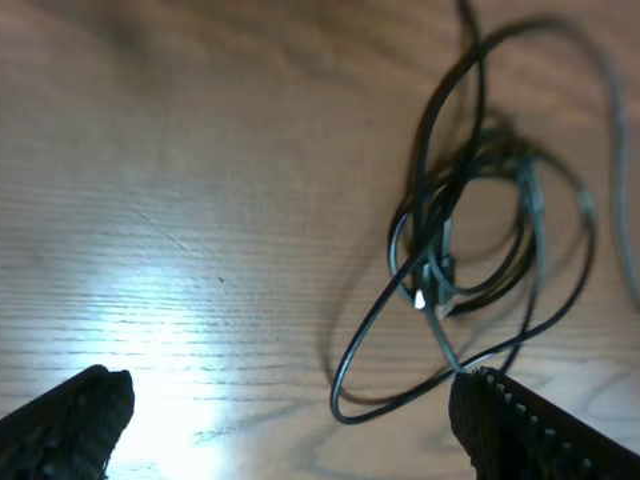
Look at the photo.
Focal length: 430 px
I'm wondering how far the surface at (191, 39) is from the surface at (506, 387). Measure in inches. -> They're about 6.8 in apart.
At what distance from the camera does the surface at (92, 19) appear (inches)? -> Around 6.4 in.
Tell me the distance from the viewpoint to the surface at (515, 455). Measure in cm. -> 8.0 cm or so.
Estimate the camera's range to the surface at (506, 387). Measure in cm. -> Roughly 8.4 cm.
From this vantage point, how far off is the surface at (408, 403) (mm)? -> About 288 mm.
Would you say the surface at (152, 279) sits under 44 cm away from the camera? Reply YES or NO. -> YES
